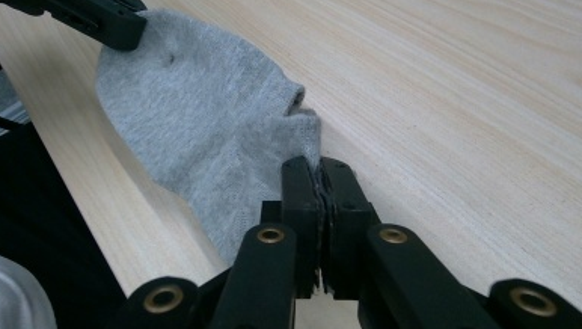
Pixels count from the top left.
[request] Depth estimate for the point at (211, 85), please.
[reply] about 0.158 meters
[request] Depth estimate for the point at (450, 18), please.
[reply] about 0.206 meters
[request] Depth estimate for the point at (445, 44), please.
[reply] about 0.197 meters
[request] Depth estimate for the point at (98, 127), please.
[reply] about 0.203 meters
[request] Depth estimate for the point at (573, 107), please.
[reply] about 0.168 meters
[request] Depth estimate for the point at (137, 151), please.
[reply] about 0.164 meters
